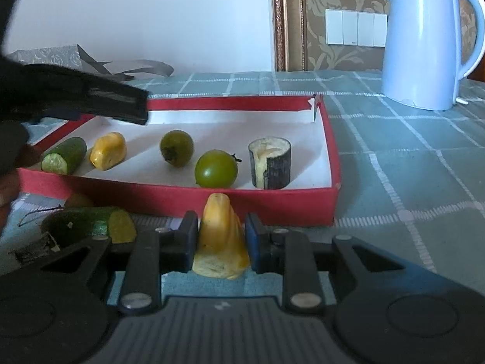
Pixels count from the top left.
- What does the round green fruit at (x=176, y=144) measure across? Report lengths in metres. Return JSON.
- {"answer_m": 0.034}
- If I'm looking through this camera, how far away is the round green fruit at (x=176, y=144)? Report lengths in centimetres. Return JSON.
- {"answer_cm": 27.9}
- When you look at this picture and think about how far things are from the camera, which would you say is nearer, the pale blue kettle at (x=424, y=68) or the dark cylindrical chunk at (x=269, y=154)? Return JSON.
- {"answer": "dark cylindrical chunk"}
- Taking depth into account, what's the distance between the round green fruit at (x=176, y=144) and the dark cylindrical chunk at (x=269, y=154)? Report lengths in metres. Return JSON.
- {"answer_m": 0.095}
